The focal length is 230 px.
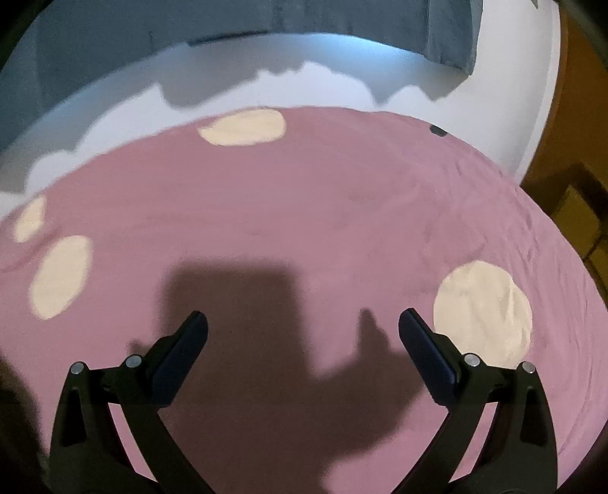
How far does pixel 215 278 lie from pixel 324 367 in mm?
82

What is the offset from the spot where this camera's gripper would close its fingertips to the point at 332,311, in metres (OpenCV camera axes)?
(0.014, 0.000, 0.003)

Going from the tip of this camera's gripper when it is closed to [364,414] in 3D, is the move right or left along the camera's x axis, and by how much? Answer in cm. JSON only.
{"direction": "right", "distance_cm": 2.9}

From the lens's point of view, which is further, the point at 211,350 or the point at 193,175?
the point at 193,175

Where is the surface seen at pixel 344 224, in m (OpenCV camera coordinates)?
(0.029, -0.018, 0.176)

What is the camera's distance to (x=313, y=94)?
0.466m

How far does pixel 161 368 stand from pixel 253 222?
119mm

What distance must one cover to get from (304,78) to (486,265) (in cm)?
50.3

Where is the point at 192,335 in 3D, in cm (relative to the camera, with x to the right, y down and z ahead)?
(-4.9, 3.7, 8.8)

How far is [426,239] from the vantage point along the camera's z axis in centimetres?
18.2

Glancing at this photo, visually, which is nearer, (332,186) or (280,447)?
(280,447)

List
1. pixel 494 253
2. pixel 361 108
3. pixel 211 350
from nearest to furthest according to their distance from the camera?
pixel 211 350, pixel 494 253, pixel 361 108

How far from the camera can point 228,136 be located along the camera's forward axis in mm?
235

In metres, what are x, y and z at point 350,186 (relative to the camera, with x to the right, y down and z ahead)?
(0.040, -0.056, 0.205)

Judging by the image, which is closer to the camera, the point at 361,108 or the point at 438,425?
the point at 438,425

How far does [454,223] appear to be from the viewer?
201 millimetres

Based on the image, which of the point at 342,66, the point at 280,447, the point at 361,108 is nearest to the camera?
the point at 280,447

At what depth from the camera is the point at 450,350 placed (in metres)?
0.071

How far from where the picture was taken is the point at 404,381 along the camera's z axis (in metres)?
0.110

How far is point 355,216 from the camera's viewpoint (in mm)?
183

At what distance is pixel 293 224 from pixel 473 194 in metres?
0.235

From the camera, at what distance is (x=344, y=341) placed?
12.3cm

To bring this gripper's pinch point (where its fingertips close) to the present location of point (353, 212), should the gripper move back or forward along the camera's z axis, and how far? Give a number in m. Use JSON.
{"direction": "forward", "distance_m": 0.056}

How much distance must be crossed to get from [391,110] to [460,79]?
1.157 feet

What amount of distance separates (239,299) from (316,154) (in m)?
0.167

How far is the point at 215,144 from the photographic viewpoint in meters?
0.224

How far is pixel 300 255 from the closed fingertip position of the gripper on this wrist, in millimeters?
39
